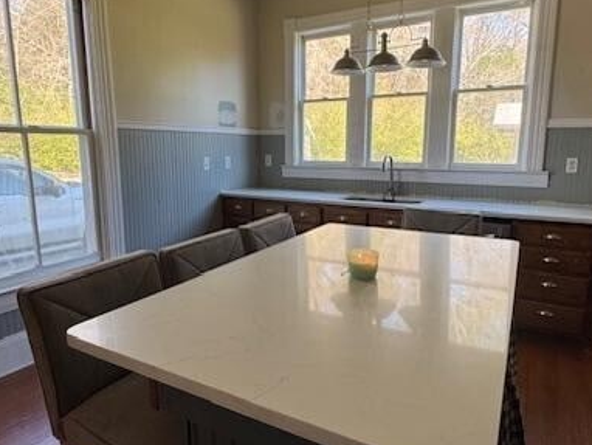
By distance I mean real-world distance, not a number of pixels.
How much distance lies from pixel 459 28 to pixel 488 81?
1.54ft

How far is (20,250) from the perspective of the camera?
2450 mm

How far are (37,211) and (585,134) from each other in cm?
356

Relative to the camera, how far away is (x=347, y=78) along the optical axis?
11.8 ft

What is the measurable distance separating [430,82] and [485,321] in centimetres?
268

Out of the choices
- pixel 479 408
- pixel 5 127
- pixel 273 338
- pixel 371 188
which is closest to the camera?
pixel 479 408

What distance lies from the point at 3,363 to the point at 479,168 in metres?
3.37

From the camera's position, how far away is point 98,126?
2.74 meters

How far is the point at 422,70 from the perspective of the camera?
10.7 feet

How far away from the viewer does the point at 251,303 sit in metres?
1.12

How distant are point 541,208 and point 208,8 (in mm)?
3024

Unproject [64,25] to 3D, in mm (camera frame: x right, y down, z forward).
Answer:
(-1421, -1218, 2571)

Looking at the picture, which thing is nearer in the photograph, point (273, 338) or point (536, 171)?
point (273, 338)

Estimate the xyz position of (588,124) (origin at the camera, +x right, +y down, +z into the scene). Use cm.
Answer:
(200, -67, 267)

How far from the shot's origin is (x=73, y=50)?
263cm

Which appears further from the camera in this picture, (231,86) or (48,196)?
(231,86)

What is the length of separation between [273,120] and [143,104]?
136cm

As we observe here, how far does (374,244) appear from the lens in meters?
1.78

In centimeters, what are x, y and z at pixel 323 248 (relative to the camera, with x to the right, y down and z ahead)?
(12, 11, 170)

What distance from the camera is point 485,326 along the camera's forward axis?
0.95 m

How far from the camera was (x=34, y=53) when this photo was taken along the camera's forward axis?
7.96ft

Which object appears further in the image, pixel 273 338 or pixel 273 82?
pixel 273 82

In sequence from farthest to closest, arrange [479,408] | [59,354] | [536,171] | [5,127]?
[536,171], [5,127], [59,354], [479,408]
